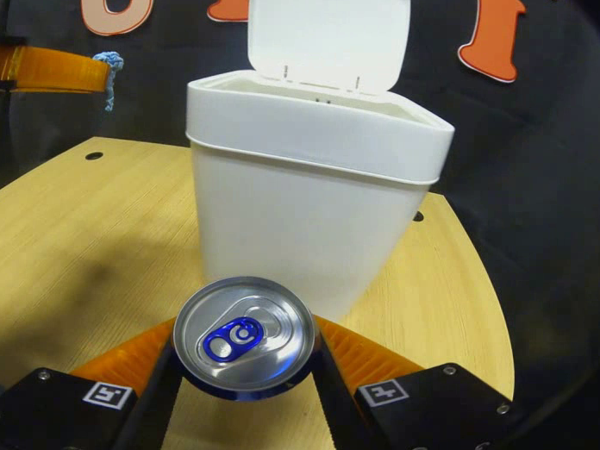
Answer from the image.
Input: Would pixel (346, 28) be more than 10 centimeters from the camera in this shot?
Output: yes
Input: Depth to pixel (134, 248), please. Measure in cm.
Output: Depth: 35.7 centimeters.
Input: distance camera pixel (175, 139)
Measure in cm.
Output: The camera is 69.9 centimeters from pixel (175, 139).
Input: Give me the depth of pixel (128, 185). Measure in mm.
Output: The depth is 481 millimeters.
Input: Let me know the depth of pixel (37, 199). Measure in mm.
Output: Pixel (37, 199) sits about 377 millimeters away.
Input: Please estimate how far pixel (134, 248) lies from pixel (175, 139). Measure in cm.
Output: Somewhere around 48.5 centimeters.
